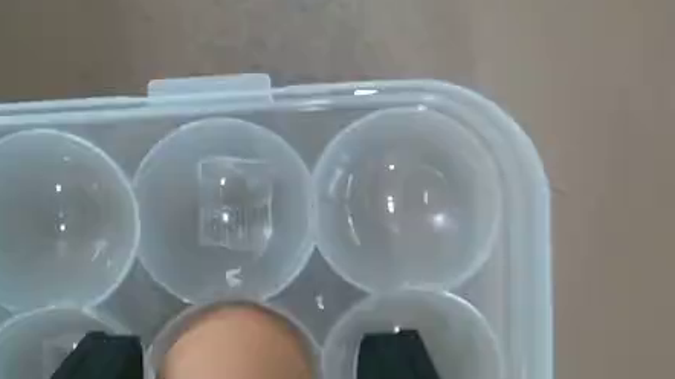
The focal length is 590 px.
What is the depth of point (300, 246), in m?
0.161
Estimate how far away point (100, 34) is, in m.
0.180
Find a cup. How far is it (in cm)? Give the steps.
Location: (51, 204)
Edges: (44, 130), (59, 302)
Size in pixels = √((59 − 44)² + (302 − 130)²) = 173 px
Physical size ≈ 4.8 cm
Depth = focal length × physical size ÷ size in pixels = 590 × 4.8 ÷ 173 = 16.4 cm
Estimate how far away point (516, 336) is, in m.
0.153
